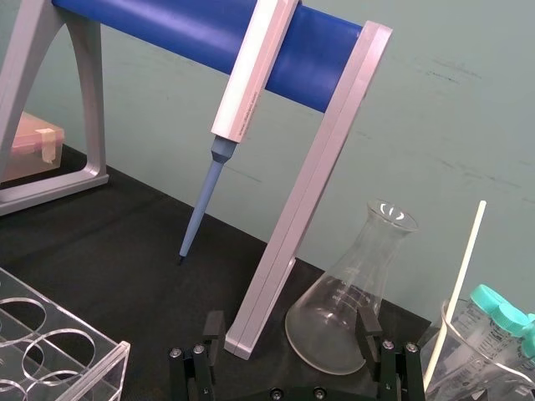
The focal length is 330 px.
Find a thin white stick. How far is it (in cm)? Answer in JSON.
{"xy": [471, 244], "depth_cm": 26.5}
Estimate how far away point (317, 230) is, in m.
0.704
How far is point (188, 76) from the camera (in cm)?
70.4
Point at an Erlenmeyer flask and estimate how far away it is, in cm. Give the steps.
Position in the image: (322, 317)
Opposite edges: (314, 367), (379, 200)
Apparent size = √((379 − 314)² + (367 − 200)²) = 179 px
Actual size ≈ 15.7 cm
Depth = focal length × actual size ÷ apparent size = 330 × 15.7 ÷ 179 = 28.9 cm
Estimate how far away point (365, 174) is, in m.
0.635
